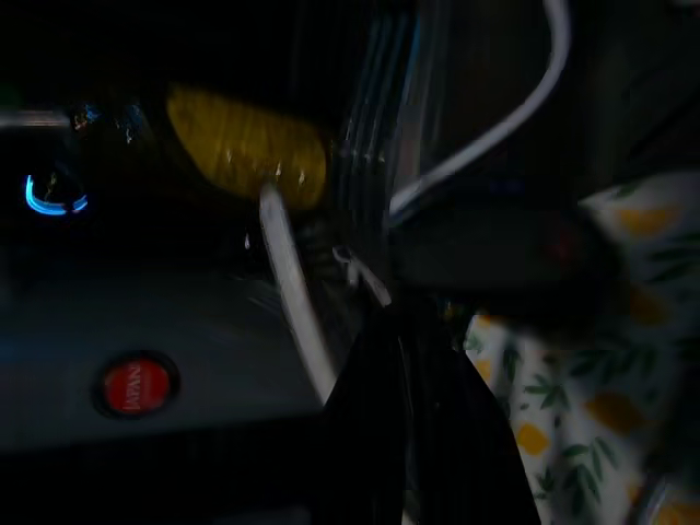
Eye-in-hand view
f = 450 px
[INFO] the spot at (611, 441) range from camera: 0.154 m.
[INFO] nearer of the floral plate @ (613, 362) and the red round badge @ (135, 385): The floral plate.
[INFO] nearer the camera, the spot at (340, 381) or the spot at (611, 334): The spot at (340, 381).
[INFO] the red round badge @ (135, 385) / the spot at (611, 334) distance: 0.246 m.
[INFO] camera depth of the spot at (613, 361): 0.158 m.
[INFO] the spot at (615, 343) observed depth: 0.159 m.
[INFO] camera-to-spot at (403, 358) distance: 0.089 m.
